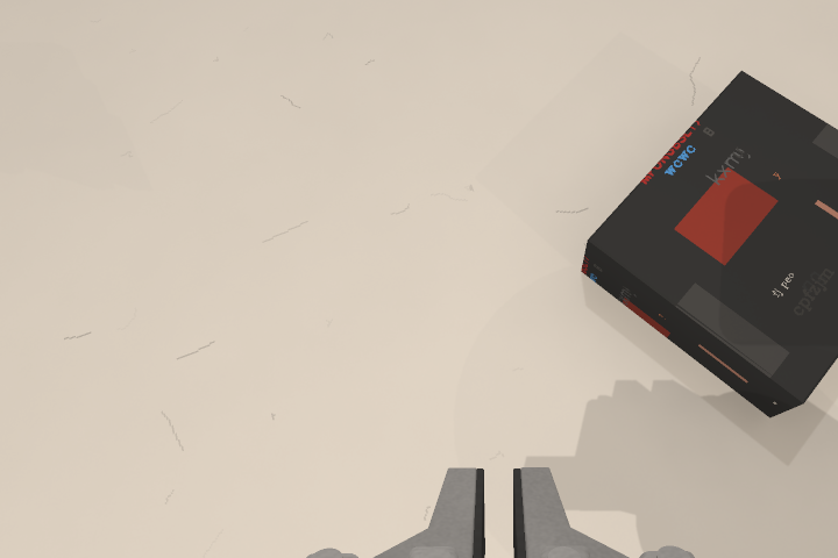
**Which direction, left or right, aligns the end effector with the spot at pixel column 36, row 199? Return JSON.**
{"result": "left"}

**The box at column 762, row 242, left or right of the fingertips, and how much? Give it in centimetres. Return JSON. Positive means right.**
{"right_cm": 8.6}

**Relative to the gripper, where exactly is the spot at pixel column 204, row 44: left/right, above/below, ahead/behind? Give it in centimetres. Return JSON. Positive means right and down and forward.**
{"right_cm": -13.0, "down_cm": -9.0, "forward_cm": 20.5}

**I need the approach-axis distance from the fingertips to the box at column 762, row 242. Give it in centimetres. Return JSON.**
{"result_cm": 10.2}

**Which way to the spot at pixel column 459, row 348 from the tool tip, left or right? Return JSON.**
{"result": "left"}

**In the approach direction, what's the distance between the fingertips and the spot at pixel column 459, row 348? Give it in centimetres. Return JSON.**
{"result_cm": 11.5}

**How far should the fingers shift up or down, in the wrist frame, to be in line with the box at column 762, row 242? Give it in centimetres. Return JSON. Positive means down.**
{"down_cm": -2.5}

